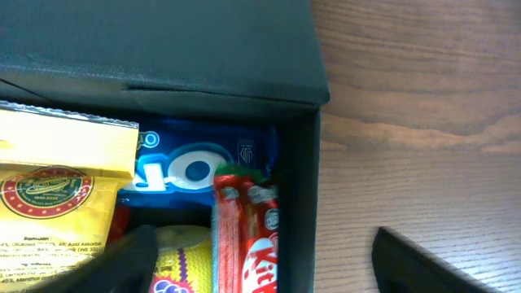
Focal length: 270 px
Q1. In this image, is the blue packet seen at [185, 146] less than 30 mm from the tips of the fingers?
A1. no

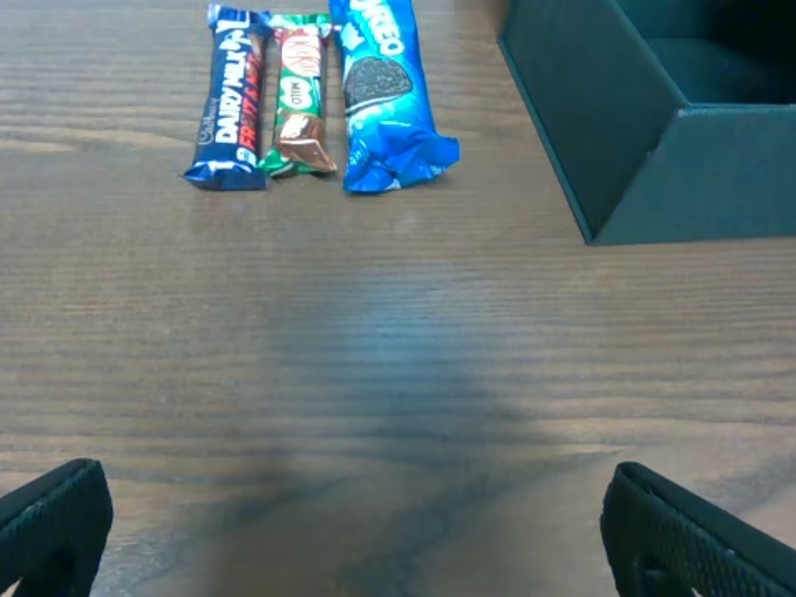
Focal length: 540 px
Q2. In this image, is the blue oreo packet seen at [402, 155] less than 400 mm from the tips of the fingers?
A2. yes

